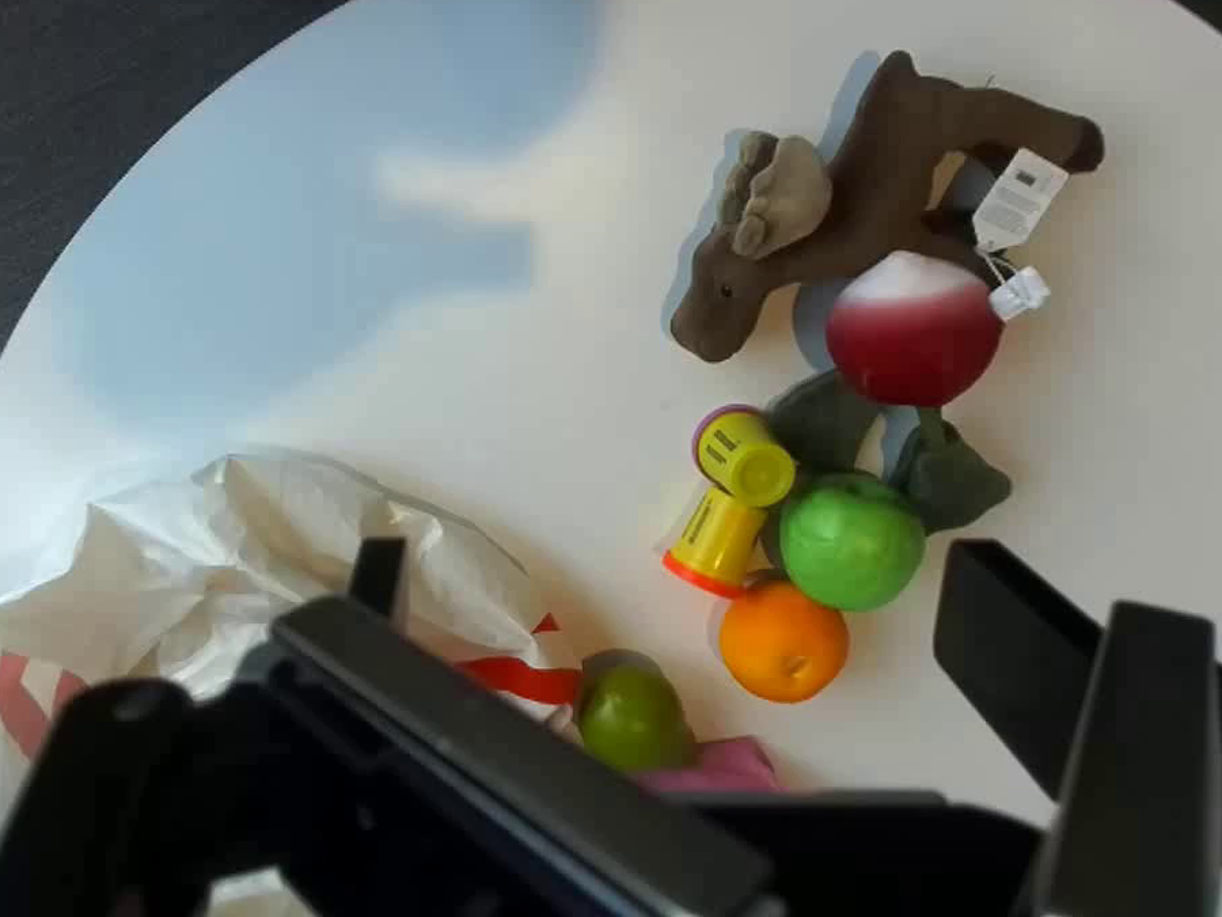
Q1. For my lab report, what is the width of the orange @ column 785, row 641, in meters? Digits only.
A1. 0.072

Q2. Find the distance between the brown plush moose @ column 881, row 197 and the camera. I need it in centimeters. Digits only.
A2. 50.3

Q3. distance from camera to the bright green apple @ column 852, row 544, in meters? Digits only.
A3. 0.541

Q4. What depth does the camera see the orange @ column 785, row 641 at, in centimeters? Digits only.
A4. 58.0

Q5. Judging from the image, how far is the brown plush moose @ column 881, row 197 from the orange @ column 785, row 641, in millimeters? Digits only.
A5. 254

